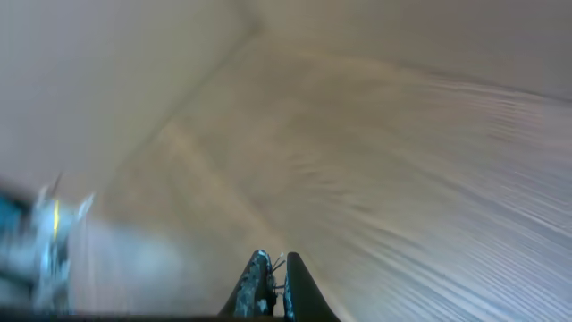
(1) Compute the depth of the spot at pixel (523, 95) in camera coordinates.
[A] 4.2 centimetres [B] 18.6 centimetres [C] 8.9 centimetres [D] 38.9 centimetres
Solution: [D] 38.9 centimetres
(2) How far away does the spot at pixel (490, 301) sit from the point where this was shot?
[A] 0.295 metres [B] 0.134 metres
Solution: [A] 0.295 metres
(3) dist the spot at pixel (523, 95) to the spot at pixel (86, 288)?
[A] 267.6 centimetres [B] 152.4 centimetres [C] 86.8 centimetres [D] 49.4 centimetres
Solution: [C] 86.8 centimetres
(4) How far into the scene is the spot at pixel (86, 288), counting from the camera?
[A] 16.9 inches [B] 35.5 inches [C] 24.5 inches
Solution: [C] 24.5 inches
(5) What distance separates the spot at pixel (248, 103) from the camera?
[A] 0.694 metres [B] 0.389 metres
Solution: [A] 0.694 metres
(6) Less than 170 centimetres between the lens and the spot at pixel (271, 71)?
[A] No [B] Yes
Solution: [B] Yes
